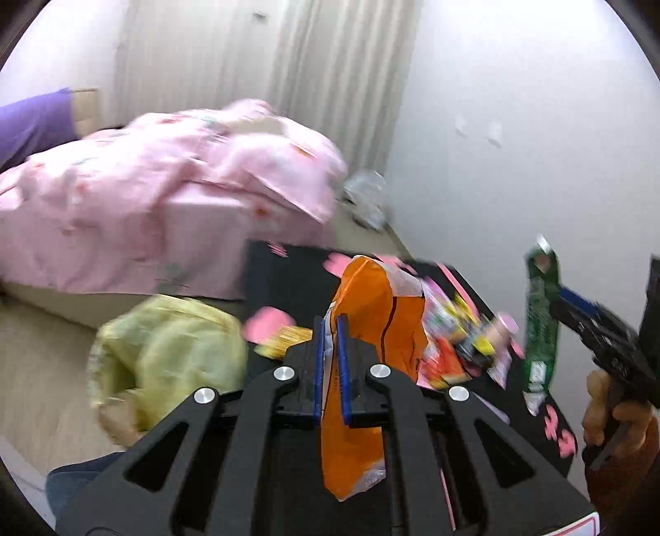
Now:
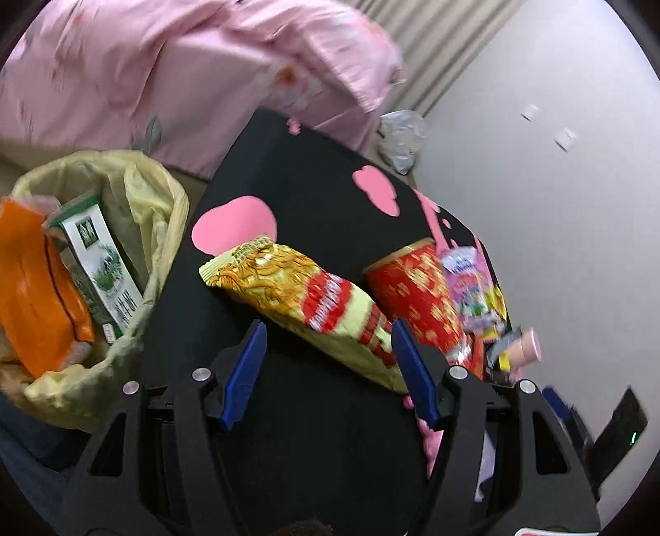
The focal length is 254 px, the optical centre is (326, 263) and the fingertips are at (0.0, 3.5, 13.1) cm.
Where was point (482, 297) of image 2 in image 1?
[442, 310]
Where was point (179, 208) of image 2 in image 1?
[233, 326]
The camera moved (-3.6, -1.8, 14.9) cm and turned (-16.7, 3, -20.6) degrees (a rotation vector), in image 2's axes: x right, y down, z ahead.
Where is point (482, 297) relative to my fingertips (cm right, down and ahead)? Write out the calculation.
In image 1: (442, 310)
Lens distortion: too large to triangulate
Estimated depth ~ 26.3 cm
Right of the camera ~ 18.7 cm
Down from the camera ~ 4.0 cm
From the fingertips = (right, down, depth) - fingertips = (18.7, 4.0, 26.3) - (0.0, 3.5, 13.1) = (18.7, 0.5, 13.2) cm
Between the fingers? no
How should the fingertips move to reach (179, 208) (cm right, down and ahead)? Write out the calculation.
In image 1: (233, 326)
Lens distortion: too large to triangulate
Estimated depth ~ 15.6 cm
Right of the camera ~ -10.5 cm
Down from the camera ~ -4.0 cm
From the fingertips = (right, down, depth) - fingertips = (-10.5, -4.0, 15.6) - (0.0, 3.5, 13.1) = (-10.5, -7.5, 2.5) cm
Between the fingers? no
